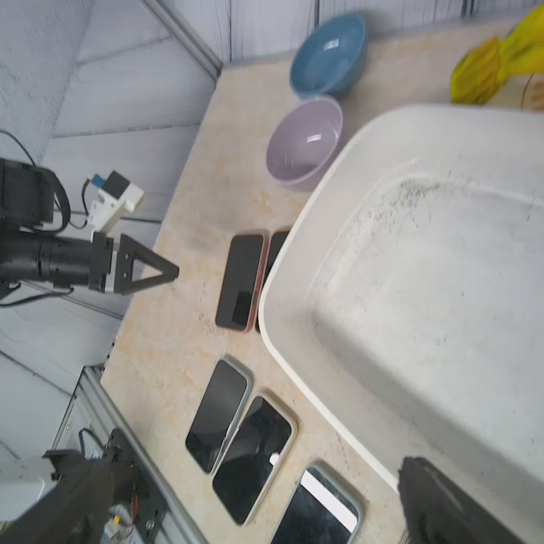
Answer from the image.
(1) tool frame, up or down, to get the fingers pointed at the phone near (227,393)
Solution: You'd move down.
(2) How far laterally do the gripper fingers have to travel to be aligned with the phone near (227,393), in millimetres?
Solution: About 46 mm to the left.
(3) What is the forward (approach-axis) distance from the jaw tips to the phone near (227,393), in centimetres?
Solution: Close to 27.2 cm.
